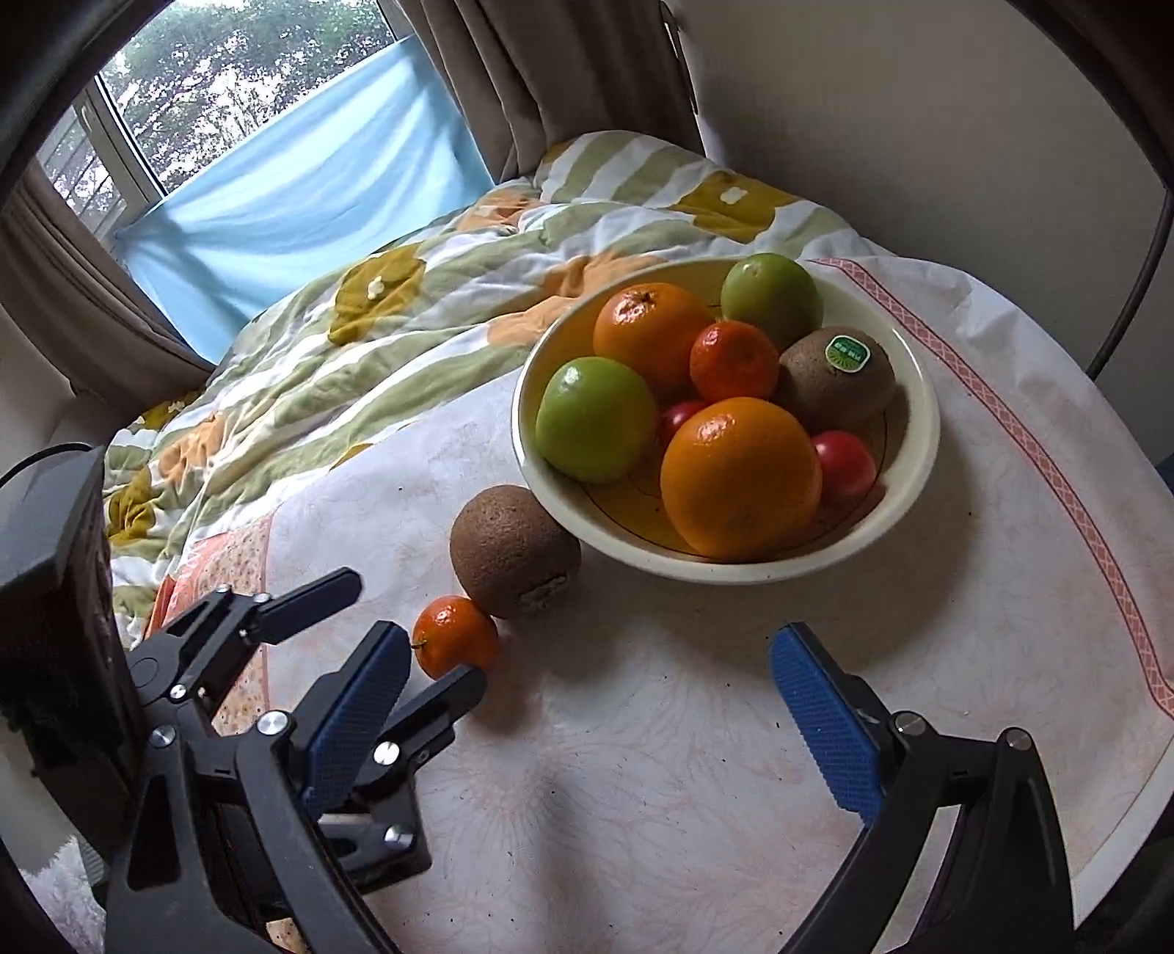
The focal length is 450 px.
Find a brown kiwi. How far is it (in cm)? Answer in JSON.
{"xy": [511, 555], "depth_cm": 16.6}
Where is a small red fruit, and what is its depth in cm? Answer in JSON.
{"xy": [845, 461], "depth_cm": 15.1}
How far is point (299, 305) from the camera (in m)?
0.827
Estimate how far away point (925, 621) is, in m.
0.139
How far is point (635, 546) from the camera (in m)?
0.162
